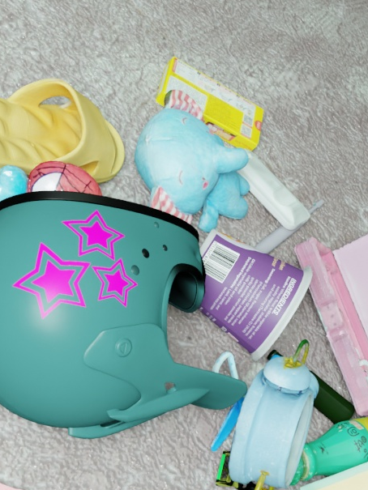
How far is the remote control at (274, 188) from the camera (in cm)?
99.9
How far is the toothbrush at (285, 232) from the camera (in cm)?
100.4
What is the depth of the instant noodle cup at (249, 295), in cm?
85.2
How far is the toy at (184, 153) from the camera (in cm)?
90.7
